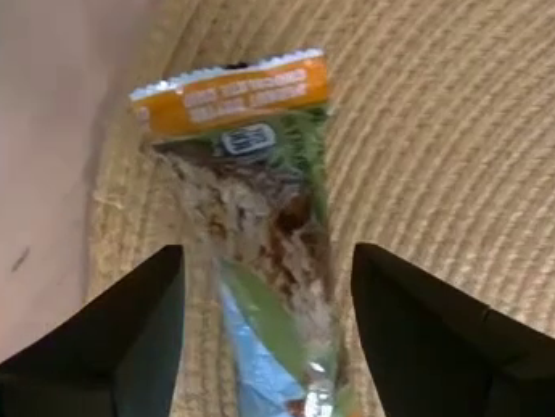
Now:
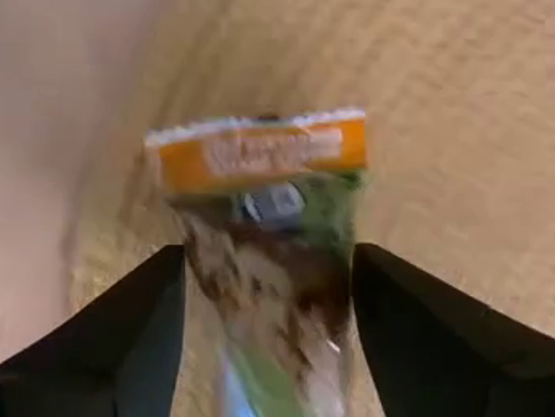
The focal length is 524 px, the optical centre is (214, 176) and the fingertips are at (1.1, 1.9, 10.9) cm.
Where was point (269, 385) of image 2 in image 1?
[260, 300]
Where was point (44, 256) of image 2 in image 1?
[68, 186]
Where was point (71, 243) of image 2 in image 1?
[95, 167]
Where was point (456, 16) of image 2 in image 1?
out of view
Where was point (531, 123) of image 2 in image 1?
[507, 65]
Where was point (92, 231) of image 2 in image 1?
[114, 156]
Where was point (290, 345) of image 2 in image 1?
[276, 263]
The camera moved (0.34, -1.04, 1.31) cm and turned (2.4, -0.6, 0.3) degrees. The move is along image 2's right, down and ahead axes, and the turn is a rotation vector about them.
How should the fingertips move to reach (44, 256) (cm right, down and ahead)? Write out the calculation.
Match in image 1: (68, 186)
Lens distortion: small
With the camera's turn undone = (68, 186) rotated by (-2.4, 0.6, -0.3) degrees = (74, 209)
Shift in y = 209 - 256 = -47 px
Pixels from centre = 209 - 176 = 33 px
Depth = (focal length * move down - pixels from centre * move ahead) / shift = (524 * (-1.04) - 33 * 1.31) / (-47) = (-544.96 - 43.23) / (-47) = -588.19 / (-47) = 12.5 cm
Right of the camera = (x - centre x) * depth / focal length = (44 - 214) * 12.5 / 524 = -4.1 cm
Down from the camera = (y - centre y) * depth / focal length = (256 - 176) * 12.5 / 524 = 1.9 cm
From the fingertips = (right, down, depth) - fingertips = (-4.1, 1.9, 12.5) - (1.1, 1.9, 10.9) = (-5.2, 0.0, 1.6) cm
If I closed now, would that point be between the fingertips? no
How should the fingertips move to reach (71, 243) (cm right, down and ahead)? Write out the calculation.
Match in image 1: (95, 167)
Lens distortion: small
With the camera's turn undone = (95, 167) rotated by (-2.4, 0.6, -0.3) degrees = (101, 190)
Shift in y = 190 - 243 = -53 px
Pixels from centre = 190 - 176 = 14 px
Depth = (focal length * move down - pixels from centre * move ahead) / shift = (524 * (-1.04) - 14 * 1.31) / (-53) = (-544.96 - 18.34) / (-53) = -563.3 / (-53) = 10.6 cm
Right of the camera = (x - centre x) * depth / focal length = (71 - 214) * 10.6 / 524 = -2.9 cm
Down from the camera = (y - centre y) * depth / focal length = (243 - 176) * 10.6 / 524 = 1.4 cm
From the fingertips = (right, down, depth) - fingertips = (-2.9, 1.4, 10.6) - (1.1, 1.9, 10.9) = (-4.0, -0.5, -0.3) cm
If I closed now, would that point be between the fingertips? maybe
